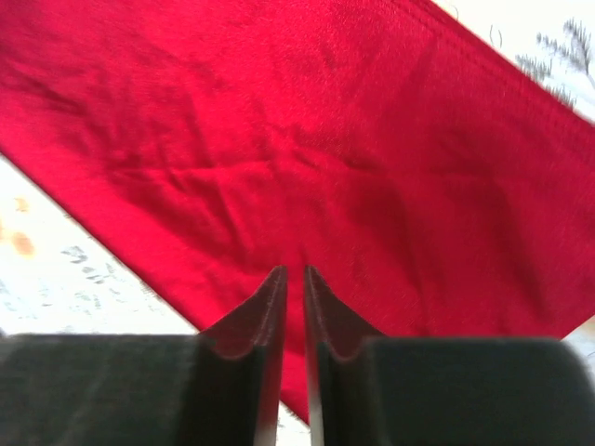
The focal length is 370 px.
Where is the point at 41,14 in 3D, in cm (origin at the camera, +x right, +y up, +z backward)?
(-16.2, 13.4, -22.8)

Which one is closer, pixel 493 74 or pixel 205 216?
pixel 493 74

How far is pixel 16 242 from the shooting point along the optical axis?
305mm

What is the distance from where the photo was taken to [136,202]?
0.806 ft

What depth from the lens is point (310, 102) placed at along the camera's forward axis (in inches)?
7.40

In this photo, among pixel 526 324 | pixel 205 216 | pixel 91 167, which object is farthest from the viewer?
pixel 91 167

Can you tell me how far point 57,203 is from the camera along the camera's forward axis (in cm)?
27.3

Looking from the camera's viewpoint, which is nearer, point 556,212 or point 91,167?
point 556,212

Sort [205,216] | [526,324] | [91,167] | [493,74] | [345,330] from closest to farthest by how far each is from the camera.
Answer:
[345,330] → [493,74] → [526,324] → [205,216] → [91,167]

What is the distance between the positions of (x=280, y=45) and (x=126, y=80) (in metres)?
0.10

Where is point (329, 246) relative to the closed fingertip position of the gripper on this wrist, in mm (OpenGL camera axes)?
(19, 8, -58)

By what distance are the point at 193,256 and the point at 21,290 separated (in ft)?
0.65

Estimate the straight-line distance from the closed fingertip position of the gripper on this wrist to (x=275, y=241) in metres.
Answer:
0.07

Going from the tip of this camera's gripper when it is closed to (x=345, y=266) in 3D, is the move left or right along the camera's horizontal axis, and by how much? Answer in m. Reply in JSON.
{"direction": "right", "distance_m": 0.028}

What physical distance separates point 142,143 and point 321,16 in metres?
0.13

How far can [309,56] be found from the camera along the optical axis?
0.596 feet

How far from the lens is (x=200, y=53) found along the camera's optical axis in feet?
0.66

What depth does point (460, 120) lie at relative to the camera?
0.548 feet

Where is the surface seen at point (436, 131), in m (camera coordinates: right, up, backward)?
(0.066, 0.045, -0.172)

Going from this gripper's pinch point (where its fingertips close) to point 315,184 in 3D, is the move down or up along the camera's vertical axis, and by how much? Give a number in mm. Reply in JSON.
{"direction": "up", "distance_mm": 42}

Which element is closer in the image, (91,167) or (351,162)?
(351,162)

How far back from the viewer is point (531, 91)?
6.11 inches

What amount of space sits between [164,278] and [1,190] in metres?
0.16

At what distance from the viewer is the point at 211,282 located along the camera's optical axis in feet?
0.80

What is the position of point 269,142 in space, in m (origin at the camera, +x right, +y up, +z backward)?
(-0.016, 0.047, -0.202)

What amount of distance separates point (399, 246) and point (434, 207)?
0.090ft

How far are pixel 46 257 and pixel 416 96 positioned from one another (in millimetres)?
304
